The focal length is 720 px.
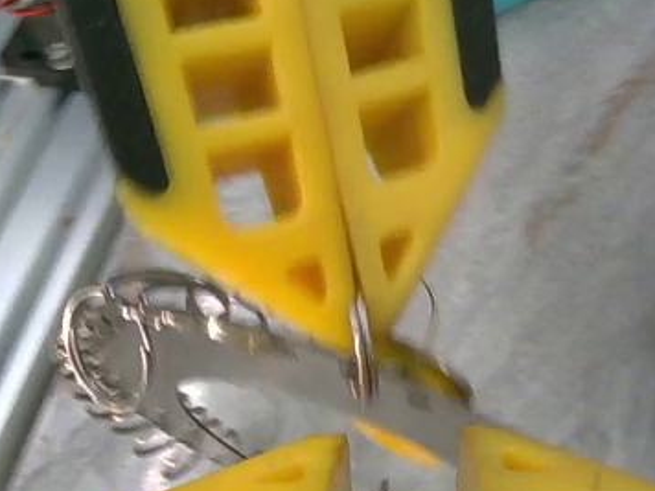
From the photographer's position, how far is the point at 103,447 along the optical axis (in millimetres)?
266

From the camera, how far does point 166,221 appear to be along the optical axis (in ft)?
0.28

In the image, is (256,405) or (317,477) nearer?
(317,477)

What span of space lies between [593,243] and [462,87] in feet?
0.68

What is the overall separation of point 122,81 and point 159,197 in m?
0.01

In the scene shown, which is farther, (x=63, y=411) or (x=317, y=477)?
(x=63, y=411)

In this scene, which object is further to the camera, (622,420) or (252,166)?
(622,420)

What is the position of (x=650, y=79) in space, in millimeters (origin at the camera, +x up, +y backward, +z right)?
(75, -310, 147)

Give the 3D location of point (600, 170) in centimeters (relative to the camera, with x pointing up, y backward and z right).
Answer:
(3.2, -29.2, 11.5)

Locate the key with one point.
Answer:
[392,440]

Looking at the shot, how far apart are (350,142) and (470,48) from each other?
2.0cm

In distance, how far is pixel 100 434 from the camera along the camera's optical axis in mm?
269

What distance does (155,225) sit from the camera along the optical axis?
3.33 inches

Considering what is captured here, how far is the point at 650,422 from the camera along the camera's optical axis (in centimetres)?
24.5

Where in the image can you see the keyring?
(122, 341)

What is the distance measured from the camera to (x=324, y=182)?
8.9cm

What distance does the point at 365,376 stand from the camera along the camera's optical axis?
0.330 feet

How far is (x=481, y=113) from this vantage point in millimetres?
92

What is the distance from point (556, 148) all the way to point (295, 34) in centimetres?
24.0
